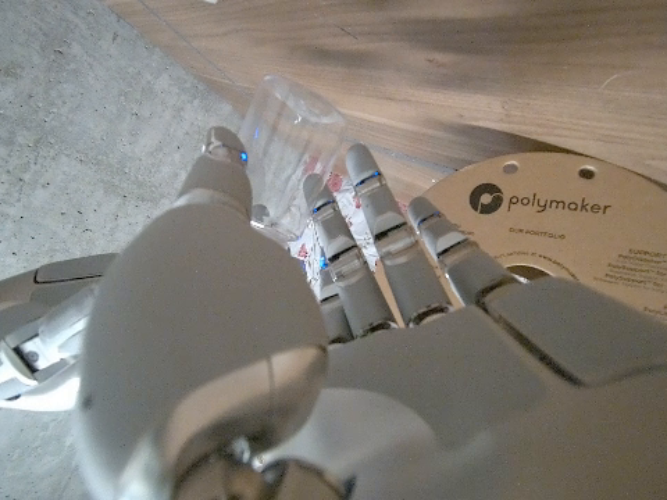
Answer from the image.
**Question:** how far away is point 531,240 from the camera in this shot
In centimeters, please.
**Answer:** Approx. 21.1cm.

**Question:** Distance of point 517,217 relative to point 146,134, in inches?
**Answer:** Approx. 29.8in.

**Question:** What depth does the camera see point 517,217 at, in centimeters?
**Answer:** Approx. 21.6cm.

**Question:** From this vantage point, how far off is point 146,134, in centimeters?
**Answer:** Approx. 68.5cm.

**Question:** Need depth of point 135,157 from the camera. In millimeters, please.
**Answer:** Approx. 687mm.

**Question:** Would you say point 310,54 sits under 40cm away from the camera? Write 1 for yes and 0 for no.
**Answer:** 1

